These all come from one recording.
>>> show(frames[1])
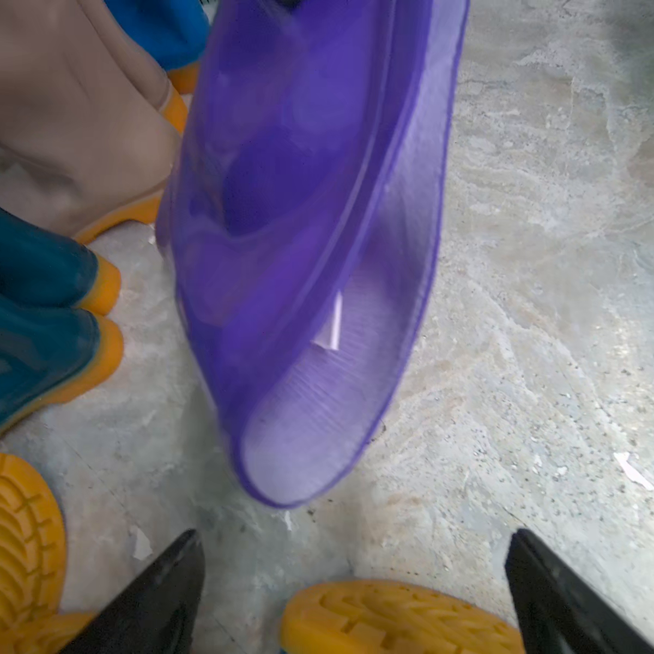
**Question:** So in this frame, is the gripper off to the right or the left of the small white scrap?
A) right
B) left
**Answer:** B)

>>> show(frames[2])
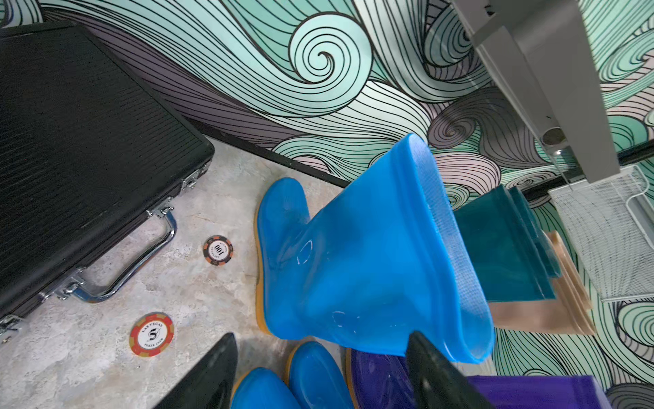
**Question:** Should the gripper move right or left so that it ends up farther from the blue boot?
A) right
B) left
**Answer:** B)

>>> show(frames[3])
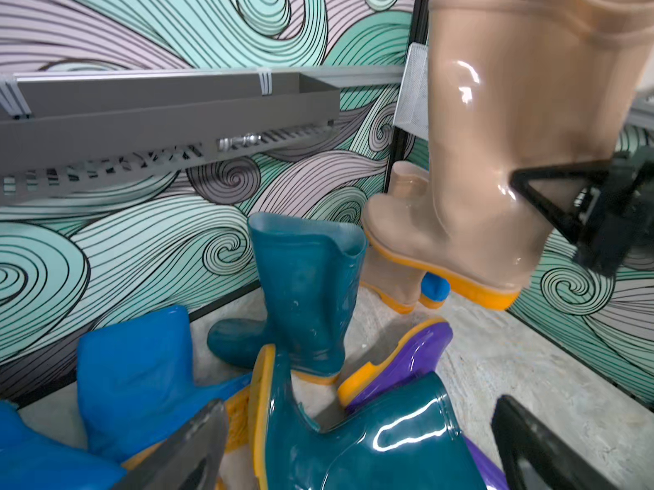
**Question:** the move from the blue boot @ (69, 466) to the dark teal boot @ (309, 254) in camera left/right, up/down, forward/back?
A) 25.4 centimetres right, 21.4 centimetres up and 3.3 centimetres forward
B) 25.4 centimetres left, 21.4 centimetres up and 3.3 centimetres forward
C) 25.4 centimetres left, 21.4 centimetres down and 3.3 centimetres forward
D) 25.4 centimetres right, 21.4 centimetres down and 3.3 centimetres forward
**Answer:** A)

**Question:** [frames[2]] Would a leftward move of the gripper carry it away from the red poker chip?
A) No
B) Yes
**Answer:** A)

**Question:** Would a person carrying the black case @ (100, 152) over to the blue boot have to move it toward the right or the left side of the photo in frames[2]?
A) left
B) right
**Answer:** B)

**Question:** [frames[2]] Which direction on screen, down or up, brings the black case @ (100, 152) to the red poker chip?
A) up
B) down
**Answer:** B)

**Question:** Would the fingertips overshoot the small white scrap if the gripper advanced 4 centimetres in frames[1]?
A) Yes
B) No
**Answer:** B)

